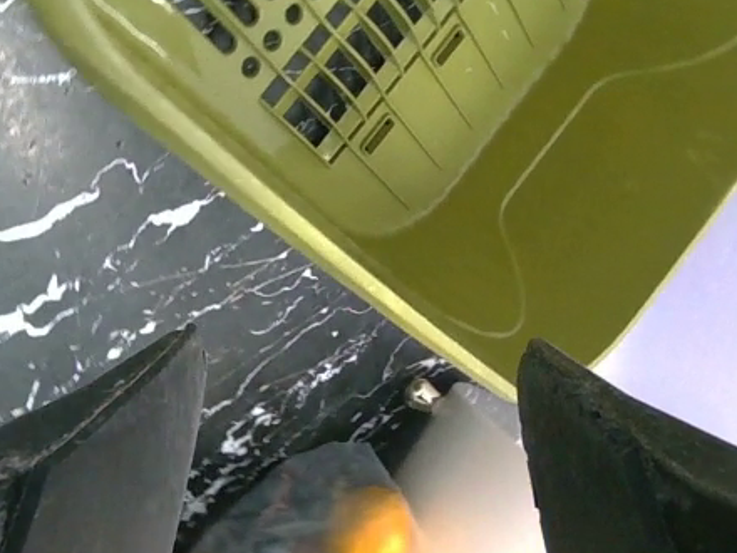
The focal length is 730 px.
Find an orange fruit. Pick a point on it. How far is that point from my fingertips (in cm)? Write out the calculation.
Where the fingertips would meet: pixel (356, 351), depth ≈ 14.9 cm
Orange fruit: pixel (371, 521), depth ≈ 47.8 cm
Ahead = object depth - fingertip depth = 47.8 - 14.9 = 32.9 cm
Right of the fingertips ≈ 0.5 cm
Down from the fingertips ≈ 15.4 cm
Total distance = √(ahead² + right² + down²) = √(32.9² + 0.5² + 15.4²) = 36.3 cm
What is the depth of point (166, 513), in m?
0.12
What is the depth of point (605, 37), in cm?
43.9
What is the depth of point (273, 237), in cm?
42.1
